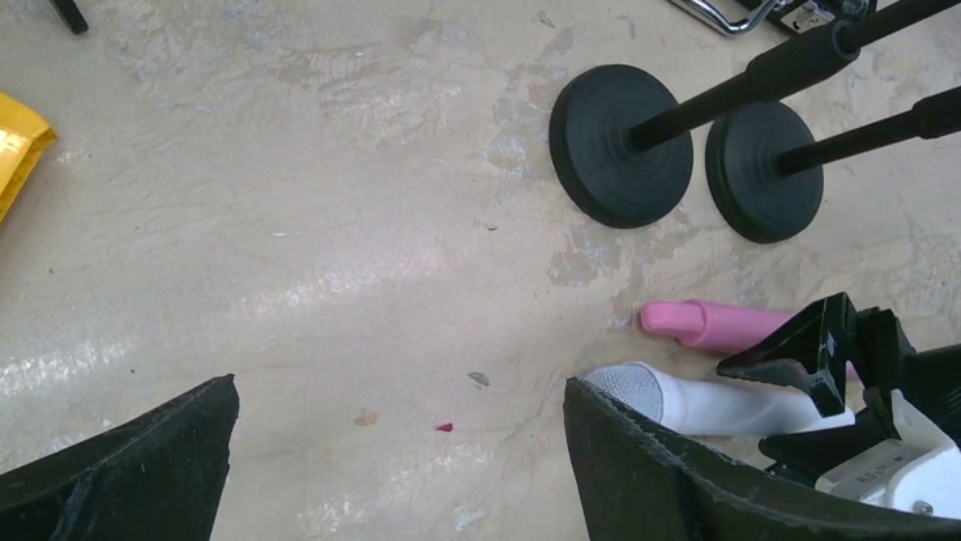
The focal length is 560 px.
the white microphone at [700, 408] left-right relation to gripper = right
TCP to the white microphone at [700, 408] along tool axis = 9.2 centimetres
